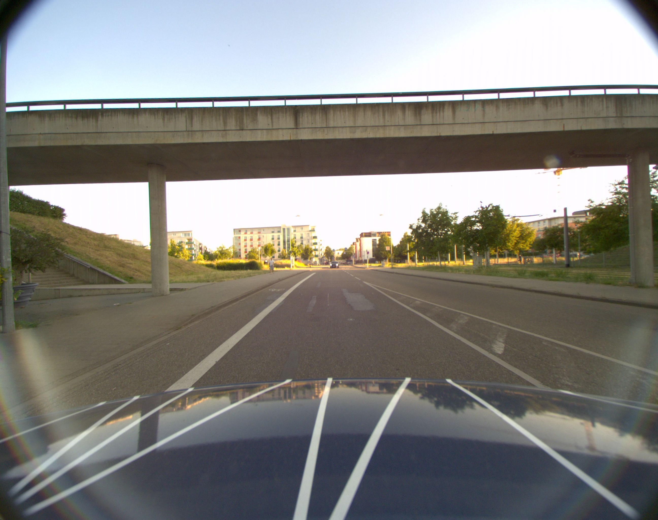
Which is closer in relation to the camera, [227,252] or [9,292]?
[9,292]

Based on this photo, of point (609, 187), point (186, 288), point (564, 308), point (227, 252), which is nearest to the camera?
point (564, 308)

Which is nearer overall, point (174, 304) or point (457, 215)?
point (174, 304)

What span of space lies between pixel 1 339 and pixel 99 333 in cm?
160

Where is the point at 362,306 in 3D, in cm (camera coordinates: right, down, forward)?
(115, 154, 817)

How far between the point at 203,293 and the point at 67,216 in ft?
69.1

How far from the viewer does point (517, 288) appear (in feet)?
37.9

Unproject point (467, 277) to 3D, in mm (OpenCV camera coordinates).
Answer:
(10242, 1121, 17279)

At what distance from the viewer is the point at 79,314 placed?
7147 millimetres

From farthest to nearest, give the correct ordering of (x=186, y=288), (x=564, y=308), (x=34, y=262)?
(x=186, y=288) → (x=34, y=262) → (x=564, y=308)

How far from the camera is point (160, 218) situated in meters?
9.66

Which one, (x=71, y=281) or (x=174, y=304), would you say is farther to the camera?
(x=71, y=281)

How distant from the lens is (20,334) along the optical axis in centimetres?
512

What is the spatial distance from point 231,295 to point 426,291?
29.9 ft

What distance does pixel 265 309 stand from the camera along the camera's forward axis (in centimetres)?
777

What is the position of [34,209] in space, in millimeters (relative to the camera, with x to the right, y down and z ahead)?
(-23673, -4203, 18476)

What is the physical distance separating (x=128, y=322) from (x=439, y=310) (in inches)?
350

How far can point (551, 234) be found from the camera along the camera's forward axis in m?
29.0

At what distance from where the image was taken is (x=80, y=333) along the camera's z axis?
5.32 metres

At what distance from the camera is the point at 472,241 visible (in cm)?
2072

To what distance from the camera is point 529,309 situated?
286 inches

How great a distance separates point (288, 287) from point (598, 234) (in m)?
30.6

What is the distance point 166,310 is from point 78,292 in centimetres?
802
